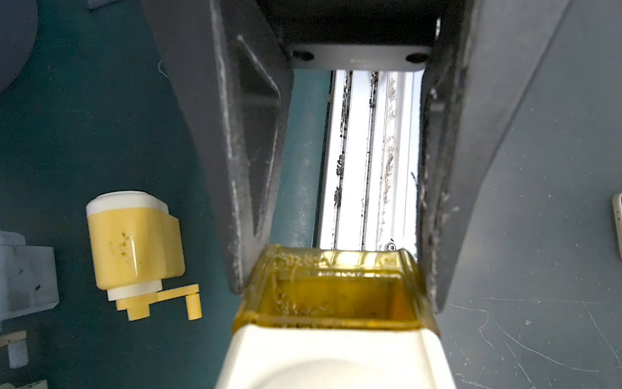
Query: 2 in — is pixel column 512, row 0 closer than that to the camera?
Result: No.
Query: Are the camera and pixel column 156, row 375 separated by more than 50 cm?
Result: No.
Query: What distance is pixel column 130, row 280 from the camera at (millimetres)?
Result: Estimated at 237 mm.
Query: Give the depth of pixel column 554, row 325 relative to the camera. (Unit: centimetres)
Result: The camera is 34.7 cm from pixel column 554, row 325.
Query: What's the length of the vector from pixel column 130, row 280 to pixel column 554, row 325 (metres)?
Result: Roughly 0.417 m.
